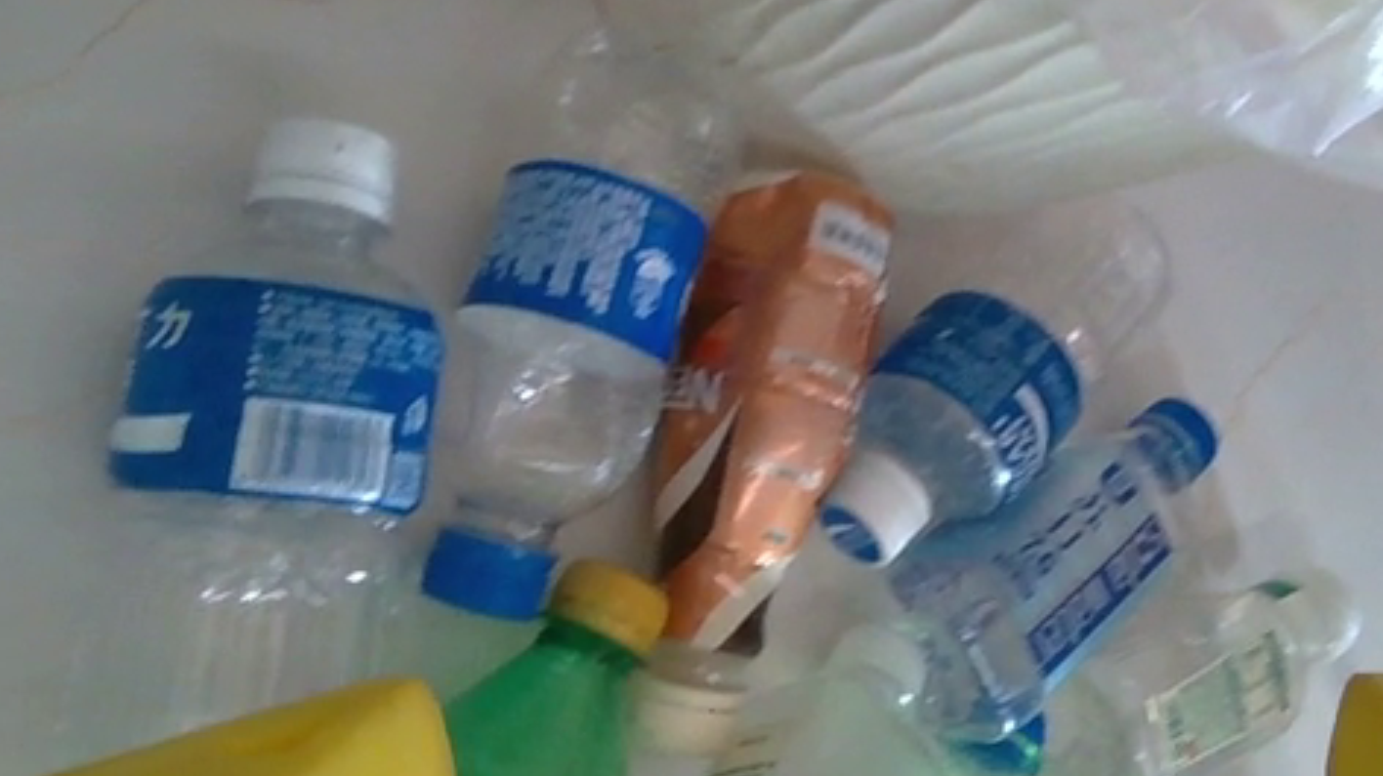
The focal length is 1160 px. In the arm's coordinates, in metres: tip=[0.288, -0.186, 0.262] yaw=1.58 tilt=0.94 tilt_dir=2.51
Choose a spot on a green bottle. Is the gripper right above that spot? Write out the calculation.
Green bottle: pixel (537, 742)
Where the gripper would land: (308, 662)
Error right in the image ≈ 0.054 m
Error up in the image ≈ -0.020 m
Image right, in the arm's axes = (cos(yaw), sin(yaw)) = (cos(1.58), sin(1.58)) = (-0.009, 1.000)
Image up, in the arm's axes = (-sin(yaw), cos(yaw)) = (-1.000, -0.009)
Move = error right * image right + error up * image up = 0.054 * (-0.009, 1.000) + (-0.020) * (-1.000, -0.009) = (0.020, 0.054) m
Target = tip + move = (0.288, -0.186) + (0.020, 0.054) = (0.308, -0.132) m
Length of the move = sqrt(0.020^2 + 0.054^2) = 0.058 m
Lined up (within 0.02 m)? 0.058 >= 0.02, so no
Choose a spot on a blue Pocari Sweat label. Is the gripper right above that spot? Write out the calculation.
Blue Pocari Sweat label: pixel (271, 385)
Where the gripper would land: (308, 662)
Error right in the image ≈ -0.015 m
Error up in the image ≈ 0.055 m
Image right, in the arm's axes = (cos(yaw), sin(yaw)) = (cos(1.58), sin(1.58)) = (-0.009, 1.000)
Image up, in the arm's axes = (-sin(yaw), cos(yaw)) = (-1.000, -0.009)
Move = error right * image right + error up * image up = -0.015 * (-0.009, 1.000) + 0.055 * (-1.000, -0.009) = (-0.055, -0.015) m
Target = tip + move = (0.288, -0.186) + (-0.055, -0.015) = (0.233, -0.201) m
Length of the move = sqrt((-0.055)^2 + (-0.015)^2) = 0.057 m
Lined up (within 0.02 m)? 0.057 >= 0.02, so no
